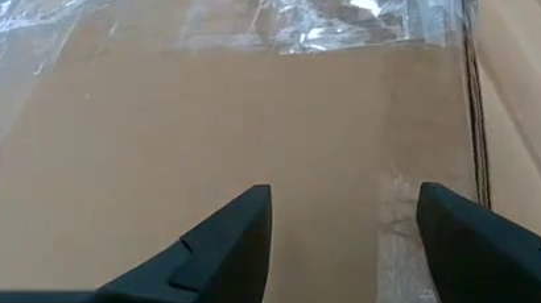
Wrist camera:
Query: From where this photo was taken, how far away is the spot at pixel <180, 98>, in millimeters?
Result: ~165 millimeters
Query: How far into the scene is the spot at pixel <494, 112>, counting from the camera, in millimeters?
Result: ~373 millimeters
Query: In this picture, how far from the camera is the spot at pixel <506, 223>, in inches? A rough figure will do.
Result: ~3 inches
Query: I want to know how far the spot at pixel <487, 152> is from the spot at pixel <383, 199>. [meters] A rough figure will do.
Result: ~0.29 meters
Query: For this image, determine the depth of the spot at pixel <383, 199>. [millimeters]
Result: ~119 millimeters
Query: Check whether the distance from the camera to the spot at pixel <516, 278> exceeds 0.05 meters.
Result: Yes
